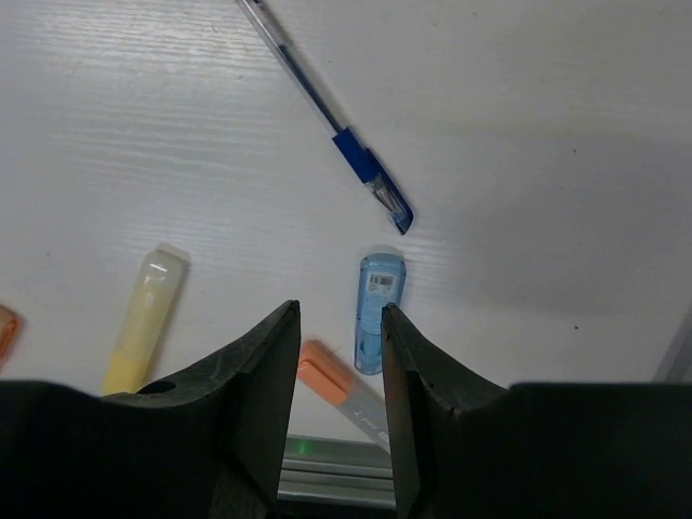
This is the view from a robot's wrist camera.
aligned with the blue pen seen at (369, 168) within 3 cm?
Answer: Yep
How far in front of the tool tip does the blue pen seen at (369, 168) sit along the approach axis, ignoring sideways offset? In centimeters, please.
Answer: The blue pen seen at (369, 168) is 9.7 cm ahead.
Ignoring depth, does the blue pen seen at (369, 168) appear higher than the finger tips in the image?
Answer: Yep.
